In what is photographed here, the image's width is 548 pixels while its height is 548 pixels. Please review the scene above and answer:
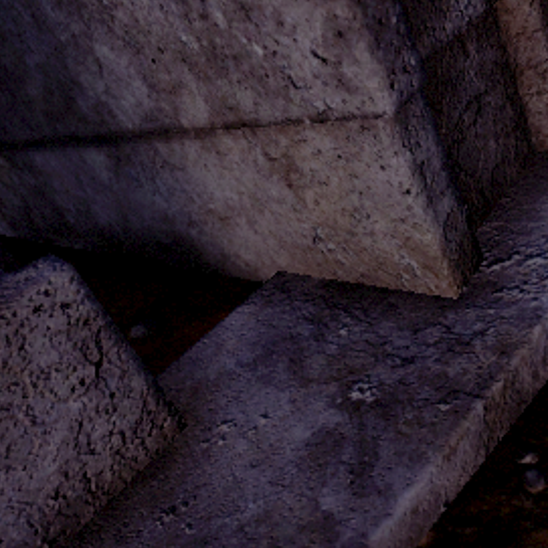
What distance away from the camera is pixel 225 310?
4.68 feet

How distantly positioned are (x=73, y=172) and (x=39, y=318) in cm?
93

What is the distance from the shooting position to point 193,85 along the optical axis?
3.70ft

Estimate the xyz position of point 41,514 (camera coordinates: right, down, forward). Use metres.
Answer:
(-0.32, 0.33, 0.98)

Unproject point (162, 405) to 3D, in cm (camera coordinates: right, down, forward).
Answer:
(-17, 20, 106)

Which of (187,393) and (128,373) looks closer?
(128,373)

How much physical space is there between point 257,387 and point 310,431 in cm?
16

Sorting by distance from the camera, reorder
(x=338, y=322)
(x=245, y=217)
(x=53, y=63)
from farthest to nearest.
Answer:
1. (x=53, y=63)
2. (x=245, y=217)
3. (x=338, y=322)

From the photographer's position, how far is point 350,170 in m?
1.00

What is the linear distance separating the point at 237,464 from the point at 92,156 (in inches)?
37.2

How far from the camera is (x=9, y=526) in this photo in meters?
0.96

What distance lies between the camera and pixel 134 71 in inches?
48.5

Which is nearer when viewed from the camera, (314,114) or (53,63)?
(314,114)

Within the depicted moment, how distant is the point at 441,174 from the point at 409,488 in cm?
46

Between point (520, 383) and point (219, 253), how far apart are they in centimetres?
80

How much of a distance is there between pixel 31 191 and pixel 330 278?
4.08 feet

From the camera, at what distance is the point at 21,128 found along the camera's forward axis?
1832 mm

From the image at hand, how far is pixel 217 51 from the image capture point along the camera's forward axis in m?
1.02

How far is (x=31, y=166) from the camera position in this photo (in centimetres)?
196

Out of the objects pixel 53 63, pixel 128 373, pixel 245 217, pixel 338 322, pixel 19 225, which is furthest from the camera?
pixel 19 225

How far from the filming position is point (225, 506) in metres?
0.91

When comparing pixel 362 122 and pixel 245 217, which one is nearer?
pixel 362 122

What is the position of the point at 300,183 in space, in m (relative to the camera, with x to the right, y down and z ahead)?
(0.05, -0.16, 1.11)
